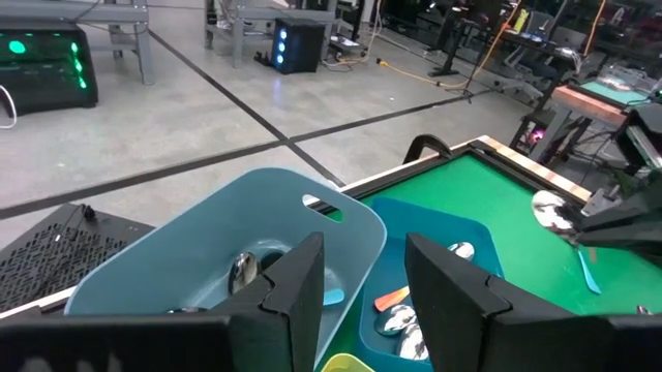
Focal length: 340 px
The TCP must translate sideways to align with the light blue bin located at (x=207, y=248), by 6.0 inches to the left.
The light blue bin located at (x=207, y=248) lies ahead of the gripper tips, along the gripper axis, by 9.2 inches.
